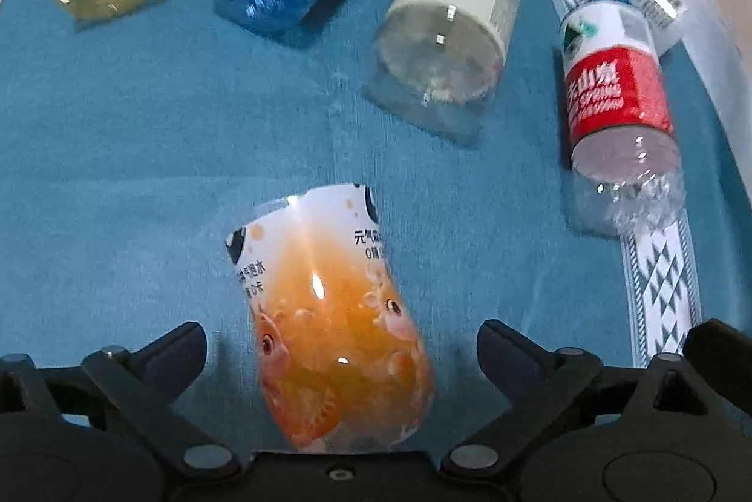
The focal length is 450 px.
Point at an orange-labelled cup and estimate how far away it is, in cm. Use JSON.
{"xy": [332, 324], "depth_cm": 13.3}
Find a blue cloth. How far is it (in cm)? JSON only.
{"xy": [120, 167], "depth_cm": 19.8}
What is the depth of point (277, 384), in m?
0.135
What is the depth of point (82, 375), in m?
0.083
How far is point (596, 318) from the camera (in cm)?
20.8
